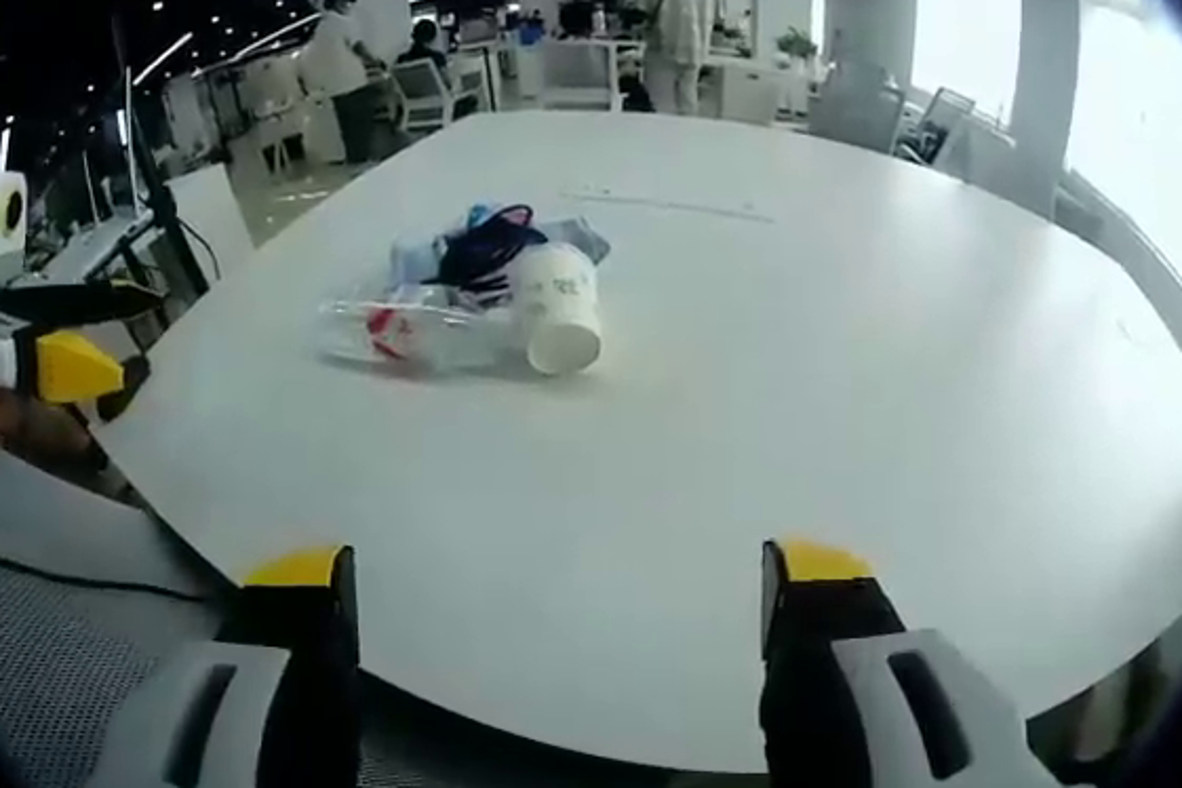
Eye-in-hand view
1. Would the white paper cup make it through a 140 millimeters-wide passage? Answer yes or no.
Yes.
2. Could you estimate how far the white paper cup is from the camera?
311 millimeters.
